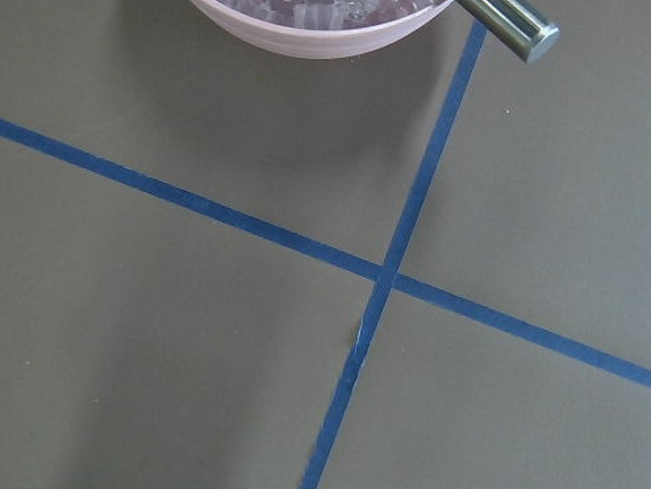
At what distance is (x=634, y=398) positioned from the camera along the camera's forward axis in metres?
0.37

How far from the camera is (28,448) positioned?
0.34 metres

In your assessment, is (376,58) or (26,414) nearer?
(26,414)

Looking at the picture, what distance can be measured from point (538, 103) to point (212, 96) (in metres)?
0.20

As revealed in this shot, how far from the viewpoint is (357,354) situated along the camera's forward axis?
36.1 centimetres

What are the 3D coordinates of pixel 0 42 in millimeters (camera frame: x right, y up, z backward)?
(-200, 125, -368)

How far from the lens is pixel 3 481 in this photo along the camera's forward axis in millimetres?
341

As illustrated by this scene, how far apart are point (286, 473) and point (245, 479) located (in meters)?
0.02

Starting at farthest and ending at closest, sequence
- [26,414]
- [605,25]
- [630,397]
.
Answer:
[605,25], [630,397], [26,414]

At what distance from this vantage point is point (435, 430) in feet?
1.18

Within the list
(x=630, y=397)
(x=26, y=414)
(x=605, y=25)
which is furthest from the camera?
(x=605, y=25)

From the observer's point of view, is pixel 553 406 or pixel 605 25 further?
pixel 605 25

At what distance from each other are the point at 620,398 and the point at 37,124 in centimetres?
38.8

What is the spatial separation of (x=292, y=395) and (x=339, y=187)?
12.7 cm

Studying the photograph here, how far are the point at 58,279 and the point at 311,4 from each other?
0.702ft

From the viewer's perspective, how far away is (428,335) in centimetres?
36.5

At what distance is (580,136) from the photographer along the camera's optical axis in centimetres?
38.4

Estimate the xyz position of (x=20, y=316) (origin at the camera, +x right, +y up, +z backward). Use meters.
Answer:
(-0.179, -0.042, -0.352)

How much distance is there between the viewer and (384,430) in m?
0.36

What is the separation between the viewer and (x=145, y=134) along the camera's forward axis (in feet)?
1.21

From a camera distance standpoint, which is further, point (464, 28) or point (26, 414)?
point (464, 28)

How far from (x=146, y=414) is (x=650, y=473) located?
11.72 inches

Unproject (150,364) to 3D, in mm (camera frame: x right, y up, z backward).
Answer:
(-102, -70, -353)
